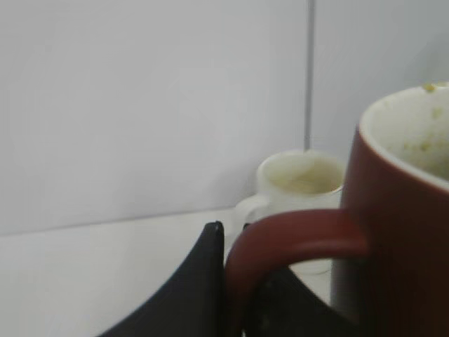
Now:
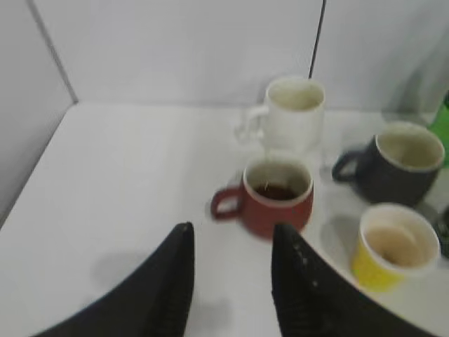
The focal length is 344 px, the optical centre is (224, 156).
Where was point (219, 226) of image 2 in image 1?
out of view
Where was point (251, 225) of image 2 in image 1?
out of view
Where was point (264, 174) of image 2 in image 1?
hidden
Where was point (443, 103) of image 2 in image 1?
out of view
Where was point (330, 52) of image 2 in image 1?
[329, 116]
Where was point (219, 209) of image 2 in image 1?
out of view
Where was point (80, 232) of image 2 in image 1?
out of view
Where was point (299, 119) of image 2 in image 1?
[319, 205]
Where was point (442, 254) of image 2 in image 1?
out of view
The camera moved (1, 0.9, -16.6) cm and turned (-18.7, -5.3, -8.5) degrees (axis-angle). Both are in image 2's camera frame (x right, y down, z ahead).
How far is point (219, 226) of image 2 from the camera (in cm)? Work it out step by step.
Same point in image 1: out of view, so can't triangulate
Depth ≈ 43.5 cm
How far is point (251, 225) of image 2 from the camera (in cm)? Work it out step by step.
Same point in image 1: out of view, so can't triangulate
Depth ≈ 40.2 cm
